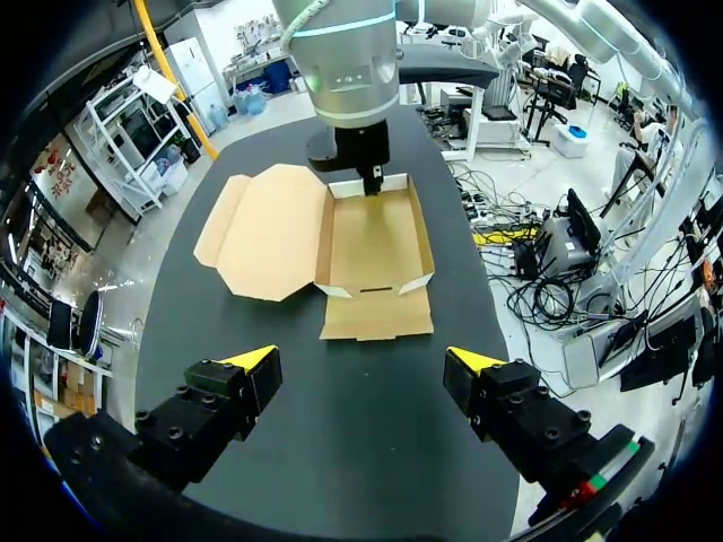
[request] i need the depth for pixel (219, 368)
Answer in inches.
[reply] 2.8 inches
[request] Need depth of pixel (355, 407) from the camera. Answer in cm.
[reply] 25.0 centimeters
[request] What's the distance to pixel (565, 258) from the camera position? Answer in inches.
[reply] 29.8 inches
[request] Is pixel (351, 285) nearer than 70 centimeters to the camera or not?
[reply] yes
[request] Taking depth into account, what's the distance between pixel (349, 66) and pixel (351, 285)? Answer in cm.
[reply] 26.9 centimeters
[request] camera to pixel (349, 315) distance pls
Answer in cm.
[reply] 31.1 centimeters
